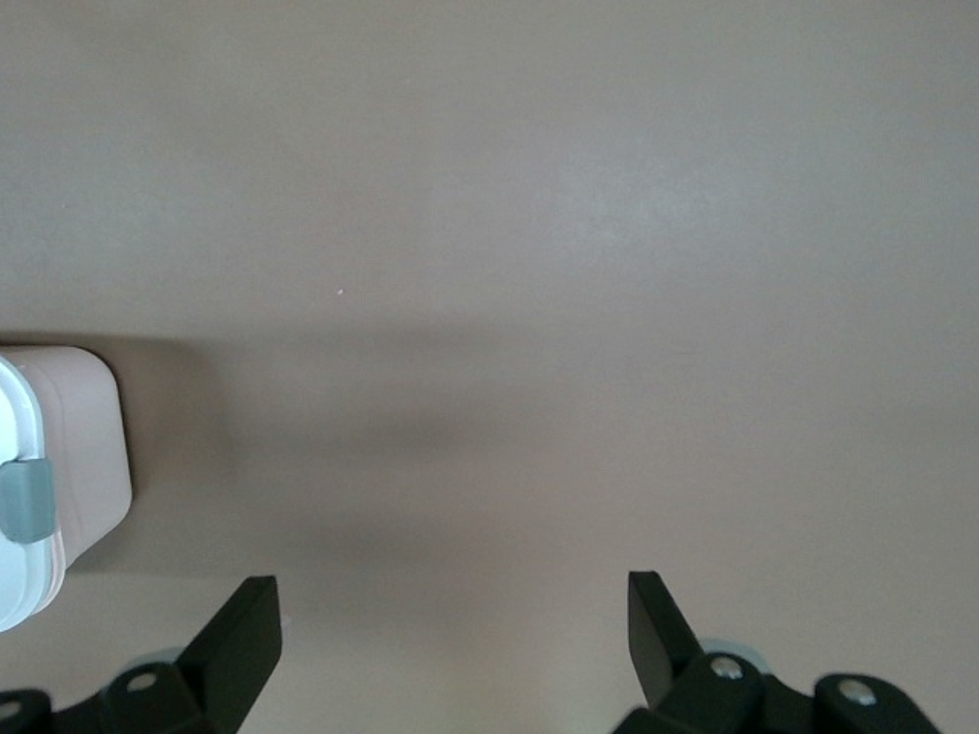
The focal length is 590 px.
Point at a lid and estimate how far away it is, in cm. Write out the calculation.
Location: (28, 528)
Opposite edges: (28, 384), (28, 615)
Size in the image = 615 - 384 = 231 px
Real size ≈ 18.8 cm
Distance from the camera = focal length · real size / size in the image = 590 · 18.8 / 231 = 48.0 cm
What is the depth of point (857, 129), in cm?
51.5
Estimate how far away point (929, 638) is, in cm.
60.0
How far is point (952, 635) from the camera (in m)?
0.598
